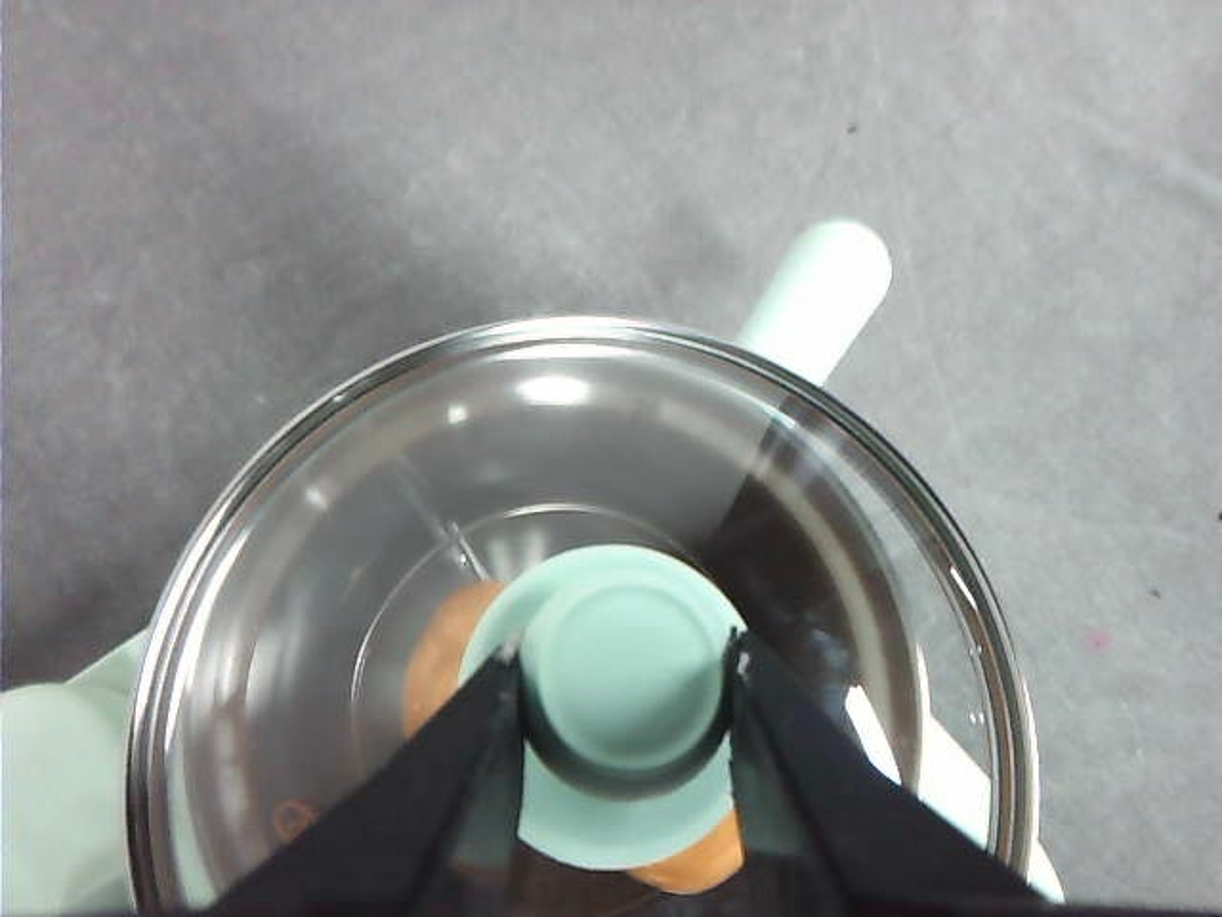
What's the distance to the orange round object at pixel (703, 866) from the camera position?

16.0 centimeters

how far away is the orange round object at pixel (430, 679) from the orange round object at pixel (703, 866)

6.3 centimeters

